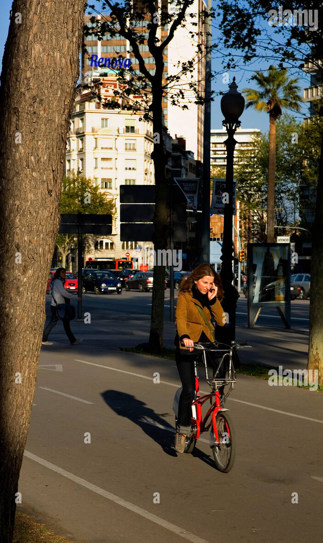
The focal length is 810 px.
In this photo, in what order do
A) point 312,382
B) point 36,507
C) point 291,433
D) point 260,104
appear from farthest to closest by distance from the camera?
point 260,104 > point 312,382 > point 291,433 > point 36,507

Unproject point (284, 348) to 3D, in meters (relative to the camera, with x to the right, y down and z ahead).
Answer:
(2.80, 1.76, 18.58)

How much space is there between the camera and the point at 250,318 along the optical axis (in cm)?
2524

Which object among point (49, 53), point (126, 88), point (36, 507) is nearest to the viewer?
point (49, 53)

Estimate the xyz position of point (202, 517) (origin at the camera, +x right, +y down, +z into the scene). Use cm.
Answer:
(30, 182, 600)

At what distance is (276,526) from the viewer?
19.1 ft

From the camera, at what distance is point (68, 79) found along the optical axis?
410 centimetres

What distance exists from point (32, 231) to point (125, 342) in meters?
16.3

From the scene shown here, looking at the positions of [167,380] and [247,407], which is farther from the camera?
[167,380]

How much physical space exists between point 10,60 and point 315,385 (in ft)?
32.2

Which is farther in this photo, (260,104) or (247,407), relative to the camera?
(260,104)

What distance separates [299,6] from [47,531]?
436 inches

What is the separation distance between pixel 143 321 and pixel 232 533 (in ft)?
73.4

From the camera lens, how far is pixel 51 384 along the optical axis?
42.1ft

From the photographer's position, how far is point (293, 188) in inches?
3065

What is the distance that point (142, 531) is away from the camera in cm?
562

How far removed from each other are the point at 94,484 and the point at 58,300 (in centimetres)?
1212

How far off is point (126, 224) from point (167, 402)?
322 inches

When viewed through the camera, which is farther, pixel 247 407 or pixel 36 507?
pixel 247 407

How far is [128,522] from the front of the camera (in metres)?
5.82

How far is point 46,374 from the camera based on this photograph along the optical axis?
14.0m

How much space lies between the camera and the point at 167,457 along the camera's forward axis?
26.4 feet

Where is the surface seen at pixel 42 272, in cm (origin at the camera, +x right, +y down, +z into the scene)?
(-59, 0, 404)
